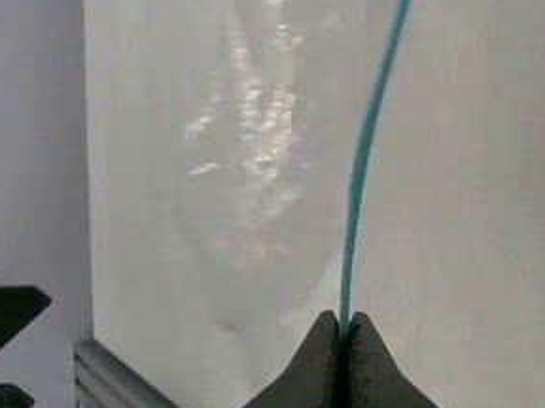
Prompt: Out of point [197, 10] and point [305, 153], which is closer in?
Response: point [305, 153]

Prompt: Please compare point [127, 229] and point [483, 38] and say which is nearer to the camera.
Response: point [483, 38]

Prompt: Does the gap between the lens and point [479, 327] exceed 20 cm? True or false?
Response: true

